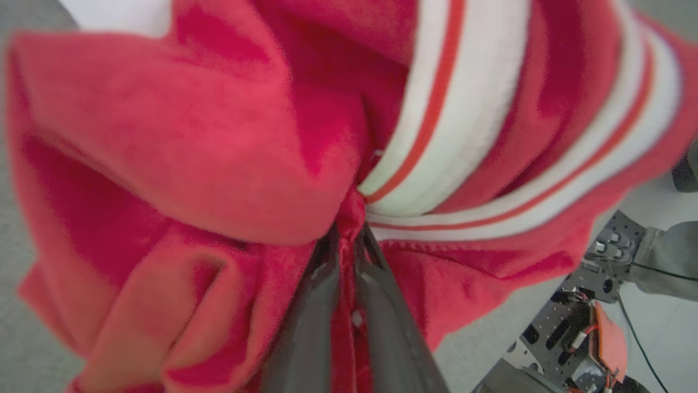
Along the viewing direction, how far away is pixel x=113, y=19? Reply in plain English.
Pixel x=113, y=19 sits about 8.5 cm away.
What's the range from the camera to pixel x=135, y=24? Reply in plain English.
Pixel x=135, y=24 sits about 8.6 cm away.
